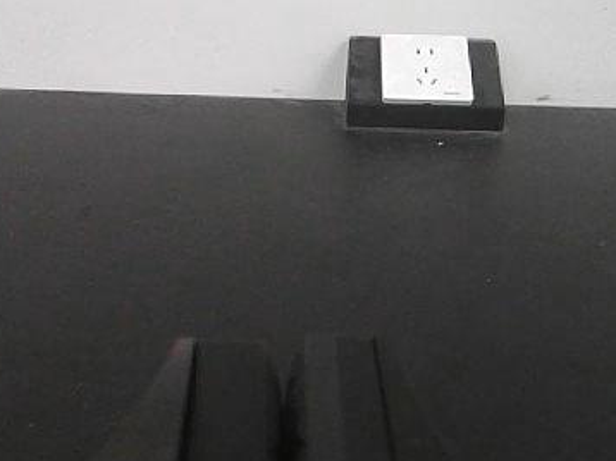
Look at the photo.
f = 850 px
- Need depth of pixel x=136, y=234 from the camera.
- About 57 centimeters.
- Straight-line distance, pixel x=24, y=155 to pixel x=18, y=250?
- About 18 centimeters.
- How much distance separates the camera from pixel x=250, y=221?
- About 60 centimeters.
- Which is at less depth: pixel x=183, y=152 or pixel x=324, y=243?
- Pixel x=324, y=243.
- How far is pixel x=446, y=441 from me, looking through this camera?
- About 40 centimeters.
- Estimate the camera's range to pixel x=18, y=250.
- About 55 centimeters.
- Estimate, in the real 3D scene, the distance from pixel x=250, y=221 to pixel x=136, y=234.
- About 8 centimeters.
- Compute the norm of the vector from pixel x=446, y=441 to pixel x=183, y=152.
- About 40 centimeters.
